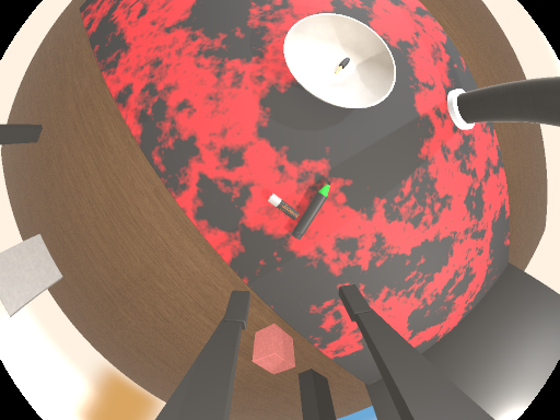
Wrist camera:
Q: Is it the case that the surface at (321, 296) is closer to the camera than the plug at (342, 65)? Answer yes or no.
A: No
Q: Hey, which is nearer the camera, the surface at (107, 144) or the marker at (311, 212)?
A: marker at (311, 212)
Q: The battery at (283, 206) or the surface at (164, 283): which one is nearer the camera?
A: battery at (283, 206)
